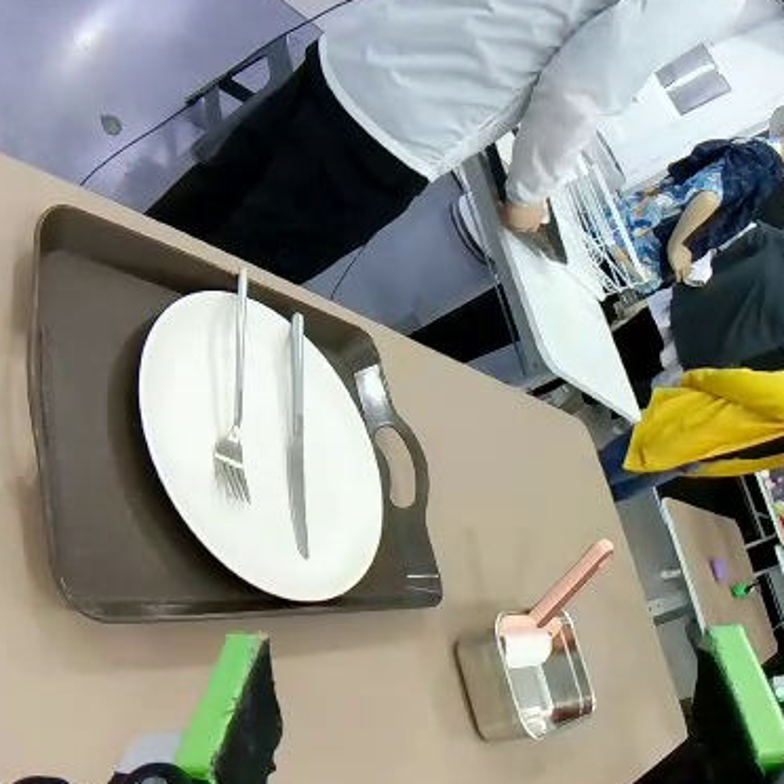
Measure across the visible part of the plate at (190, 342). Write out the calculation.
Physical size ≈ 25.0 cm
Edges: (185, 297), (334, 595)
Size in pixels = sqrt((334 - 185)^2 + (595 - 297)^2) = 333 px
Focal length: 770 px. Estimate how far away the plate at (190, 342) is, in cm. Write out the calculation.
Depth = focal length * physical size / size in pixels = 770 * 25.0 / 333 = 57.8 cm
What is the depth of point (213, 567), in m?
0.495
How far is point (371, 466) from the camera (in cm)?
67.1
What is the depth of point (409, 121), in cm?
103.1
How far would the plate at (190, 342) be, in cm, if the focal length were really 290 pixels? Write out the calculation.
Depth = focal length * physical size / size in pixels = 290 * 25.0 / 333 = 21.8 cm
